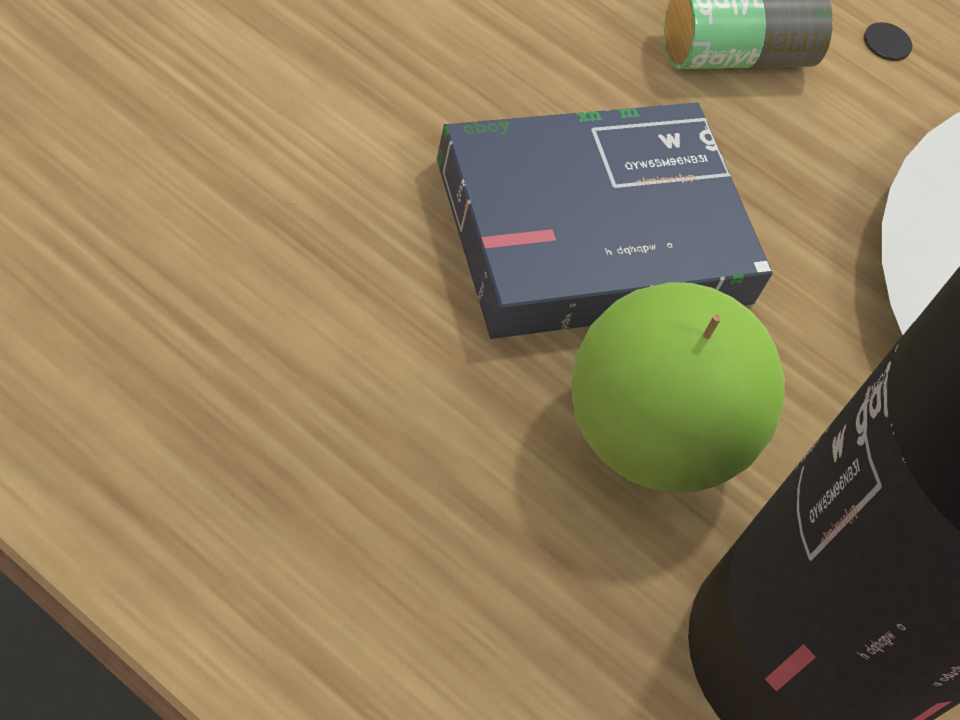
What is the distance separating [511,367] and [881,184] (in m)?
0.186

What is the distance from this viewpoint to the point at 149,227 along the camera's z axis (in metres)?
0.466

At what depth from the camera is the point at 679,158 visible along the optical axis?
0.496m

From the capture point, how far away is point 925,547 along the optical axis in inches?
11.41

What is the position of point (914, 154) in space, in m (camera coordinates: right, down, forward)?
(0.173, -0.082, 0.524)

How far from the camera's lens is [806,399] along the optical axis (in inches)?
18.67

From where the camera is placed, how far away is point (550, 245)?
18.27 inches

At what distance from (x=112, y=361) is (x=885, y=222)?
0.289 metres

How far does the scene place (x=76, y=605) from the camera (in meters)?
0.392

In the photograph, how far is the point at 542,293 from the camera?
17.81 inches

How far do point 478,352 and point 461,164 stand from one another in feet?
0.230

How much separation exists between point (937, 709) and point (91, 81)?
0.364 meters

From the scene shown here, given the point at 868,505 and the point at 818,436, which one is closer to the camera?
the point at 868,505

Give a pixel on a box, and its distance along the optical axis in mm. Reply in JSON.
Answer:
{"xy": [594, 213], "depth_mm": 475}

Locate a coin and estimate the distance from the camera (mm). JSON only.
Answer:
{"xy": [888, 41], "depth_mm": 579}

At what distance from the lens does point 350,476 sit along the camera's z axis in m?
0.429

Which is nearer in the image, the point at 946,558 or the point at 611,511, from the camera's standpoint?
the point at 946,558

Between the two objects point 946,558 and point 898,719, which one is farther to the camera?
point 898,719

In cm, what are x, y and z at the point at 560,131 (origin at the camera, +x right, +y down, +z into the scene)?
(3.0, -8.6, 49.3)
